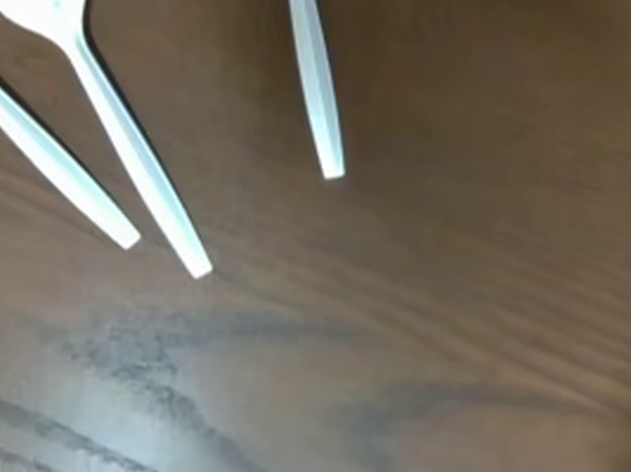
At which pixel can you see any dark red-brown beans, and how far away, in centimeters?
I don't see any dark red-brown beans in this image.
For the log: distance between the point at 414,350 and the point at 410,97?
I get 10.0 cm.
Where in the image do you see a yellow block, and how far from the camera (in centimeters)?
No yellow block in view, so I can't say.
Does this frame include the spoons?
yes
